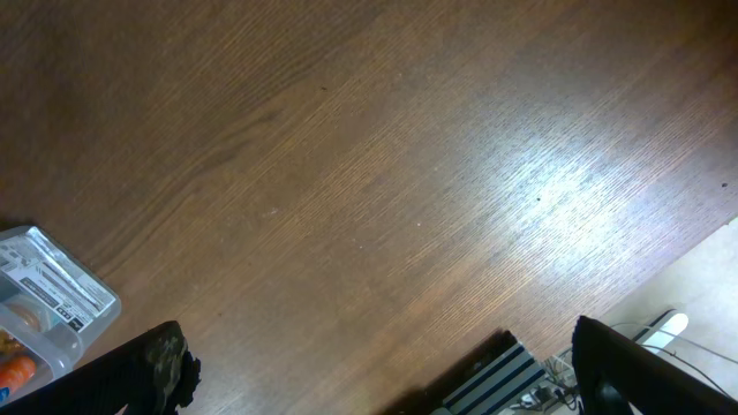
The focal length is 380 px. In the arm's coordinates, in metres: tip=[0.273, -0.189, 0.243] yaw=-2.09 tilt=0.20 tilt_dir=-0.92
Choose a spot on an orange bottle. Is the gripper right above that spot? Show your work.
Orange bottle: at (19, 369)
Spot straight below the gripper: (344, 176)
Offset right in the picture: about -0.313 m
Offset up in the picture: about -0.184 m
Picture right, in the arm's axes = (cos(yaw), sin(yaw)) = (cos(-2.09), sin(-2.09)) = (-0.496, -0.868)
Picture up, in the arm's axes = (-sin(yaw), cos(yaw)) = (0.868, -0.496)
Move = offset right * picture right + offset up * picture up = -0.313 * (-0.496, -0.868) + (-0.184) * (0.868, -0.496) = (-0.004, 0.363) m
Target = tip + move = (0.273, -0.189) + (-0.004, 0.363) = (0.269, 0.174) m
Length of the move = sqrt((-0.004)^2 + 0.363^2) = 0.363 m
Lined up (within 0.02 m)? 0.363 >= 0.02, so no
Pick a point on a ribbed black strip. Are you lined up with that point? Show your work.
Ribbed black strip: at (505, 361)
Spot straight below the gripper: (344, 176)
Offset right in the picture: about 0.168 m
Offset up in the picture: about -0.195 m
Picture right, in the arm's axes = (cos(yaw), sin(yaw)) = (cos(-2.09), sin(-2.09)) = (-0.496, -0.868)
Picture up, in the arm's axes = (-sin(yaw), cos(yaw)) = (0.868, -0.496)
Move = offset right * picture right + offset up * picture up = 0.168 * (-0.496, -0.868) + (-0.195) * (0.868, -0.496) = (-0.253, -0.049) m
Target = tip + move = (0.273, -0.189) + (-0.253, -0.049) = (0.020, -0.238) m
Length of the move = sqrt((-0.253)^2 + (-0.049)^2) = 0.258 m
Lined up (within 0.02 m)? 0.258 >= 0.02, so no
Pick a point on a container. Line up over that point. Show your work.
Container: at (60, 307)
Spot straight below the gripper: (344, 176)
Offset right in the picture: about -0.224 m
Offset up in the picture: about -0.092 m
Picture right, in the arm's axes = (cos(yaw), sin(yaw)) = (cos(-2.09), sin(-2.09)) = (-0.496, -0.868)
Picture up, in the arm's axes = (-sin(yaw), cos(yaw)) = (0.868, -0.496)
Move = offset right * picture right + offset up * picture up = -0.224 * (-0.496, -0.868) + (-0.092) * (0.868, -0.496) = (0.031, 0.240) m
Target = tip + move = (0.273, -0.189) + (0.031, 0.240) = (0.304, 0.051) m
Length of the move = sqrt(0.031^2 + 0.240^2) = 0.242 m
Lined up to begin with (within 0.02 m)? 0.242 >= 0.02, so no
